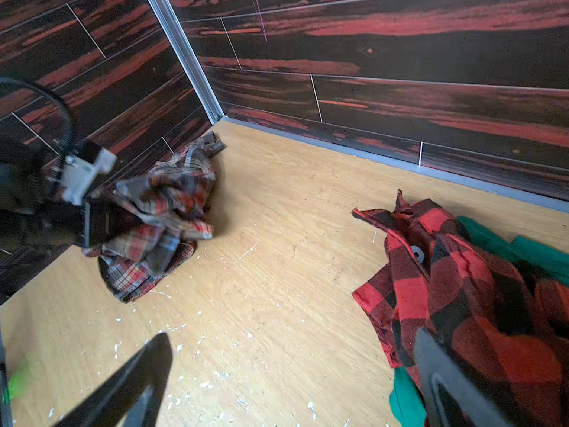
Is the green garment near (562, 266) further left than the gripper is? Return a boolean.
False

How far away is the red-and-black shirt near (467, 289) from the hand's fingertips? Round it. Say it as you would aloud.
Eighteen centimetres.

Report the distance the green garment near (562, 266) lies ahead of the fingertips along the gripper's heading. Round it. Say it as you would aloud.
Seventeen centimetres.

